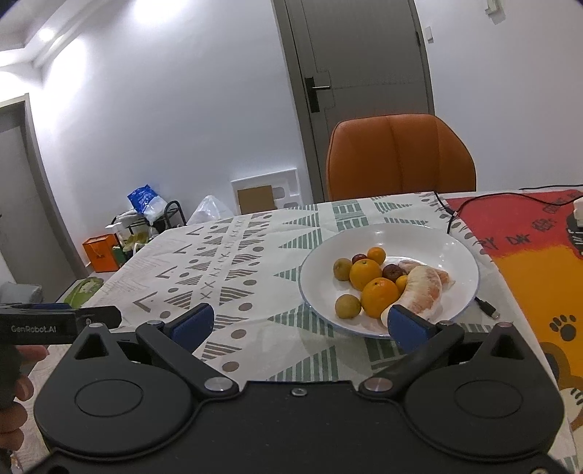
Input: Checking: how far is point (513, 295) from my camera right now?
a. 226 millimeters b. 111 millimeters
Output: a. 226 millimeters
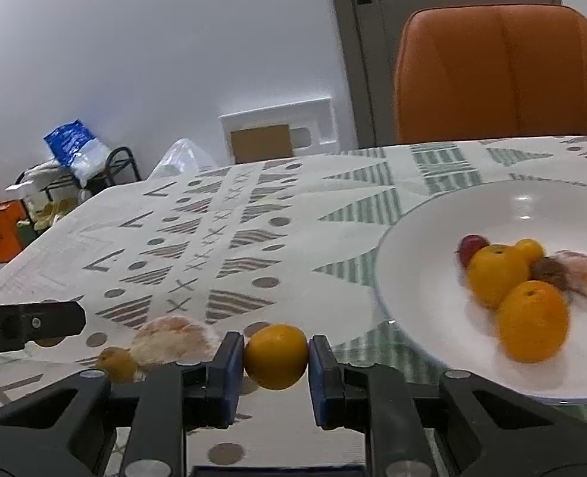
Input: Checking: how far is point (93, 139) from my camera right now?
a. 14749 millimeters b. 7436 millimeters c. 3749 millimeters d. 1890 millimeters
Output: d. 1890 millimeters
